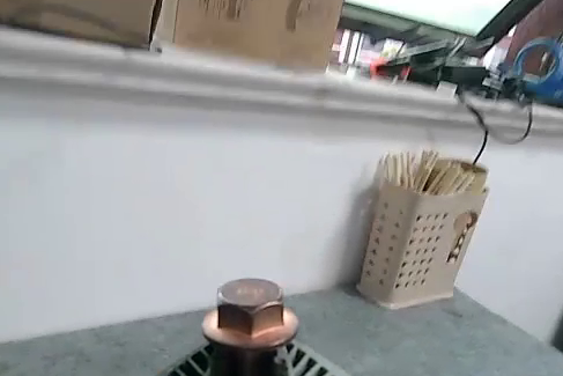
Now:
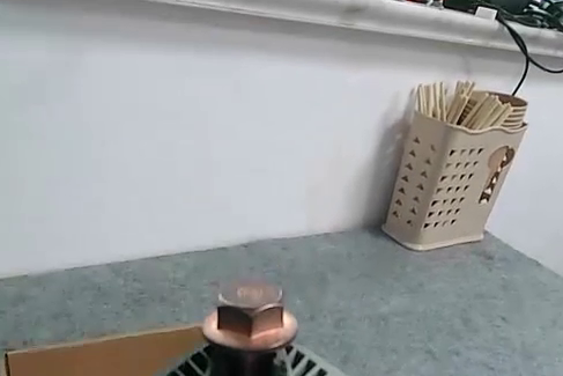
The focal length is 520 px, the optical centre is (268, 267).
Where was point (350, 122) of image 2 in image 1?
[323, 190]
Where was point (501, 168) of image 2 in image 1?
[466, 230]
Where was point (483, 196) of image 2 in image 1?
[451, 256]
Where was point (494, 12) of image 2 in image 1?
[454, 86]
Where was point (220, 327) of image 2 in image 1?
on the gripper
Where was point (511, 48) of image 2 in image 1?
[471, 120]
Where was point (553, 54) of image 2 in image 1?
[509, 125]
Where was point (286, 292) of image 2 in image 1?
hidden
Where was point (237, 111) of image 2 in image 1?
[216, 184]
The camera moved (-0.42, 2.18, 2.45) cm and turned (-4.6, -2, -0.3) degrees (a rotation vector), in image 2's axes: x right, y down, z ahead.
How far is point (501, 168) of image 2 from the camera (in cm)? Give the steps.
Match in image 1: (466, 230)
Lens distortion: small
With the camera's turn undone = (466, 230) rotated by (4.6, 2, 0.3) degrees = (489, 188)
Shift in y = 188 - 168 = 20 px
Pixels from centre = 188 - 267 = -79 px
Depth = (focal length * move down - pixels from centre * move ahead) / shift = (520 * 2.18 - (-79) * 2.45) / 20 = (1133.6 - (-193.55)) / 20 = 1327.15 / 20 = 66.4 cm
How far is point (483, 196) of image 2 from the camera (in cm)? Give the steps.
Match in image 1: (451, 256)
Lens distortion: small
With the camera's turn undone = (451, 256) rotated by (4.6, 2, 0.3) degrees = (473, 215)
Shift in y = 215 - 196 = 19 px
Pixels from centre = 215 - 267 = -52 px
Depth = (focal length * move down - pixels from centre * move ahead) / shift = (520 * 2.18 - (-52) * 2.45) / 19 = (1133.6 - (-127.4)) / 19 = 1261 / 19 = 66.4 cm
